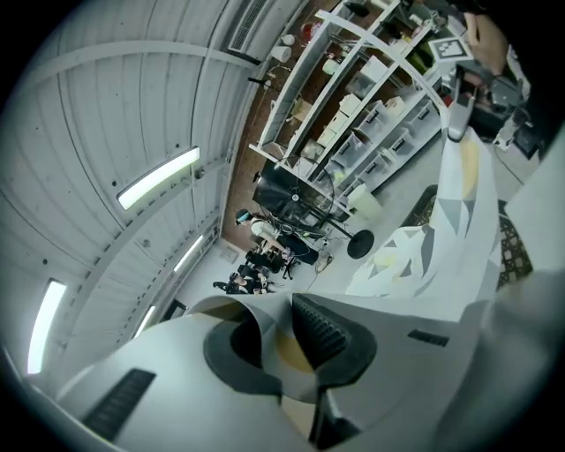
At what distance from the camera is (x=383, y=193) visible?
1.65 meters

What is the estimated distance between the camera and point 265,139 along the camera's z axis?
184.6 centimetres

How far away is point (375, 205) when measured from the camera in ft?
5.35

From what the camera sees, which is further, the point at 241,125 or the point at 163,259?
the point at 163,259

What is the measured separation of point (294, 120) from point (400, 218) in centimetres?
182.9

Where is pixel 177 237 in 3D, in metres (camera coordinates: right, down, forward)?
(-2.792, 0.234, 2.946)

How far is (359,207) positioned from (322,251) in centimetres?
108.7

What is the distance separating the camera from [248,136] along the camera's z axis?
240.2 cm

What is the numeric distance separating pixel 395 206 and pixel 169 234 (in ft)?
13.82

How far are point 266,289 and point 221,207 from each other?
3.23m

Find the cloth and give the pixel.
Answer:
(425, 255)

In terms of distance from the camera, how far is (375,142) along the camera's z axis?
1304 millimetres

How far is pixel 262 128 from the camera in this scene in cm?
221.3

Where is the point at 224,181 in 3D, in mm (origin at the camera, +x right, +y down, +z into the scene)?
(-1624, -1261, 3323)

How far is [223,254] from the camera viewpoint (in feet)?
16.38

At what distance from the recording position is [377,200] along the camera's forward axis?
5.339 ft

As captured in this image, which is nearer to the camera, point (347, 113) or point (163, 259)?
point (347, 113)

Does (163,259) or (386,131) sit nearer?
(386,131)
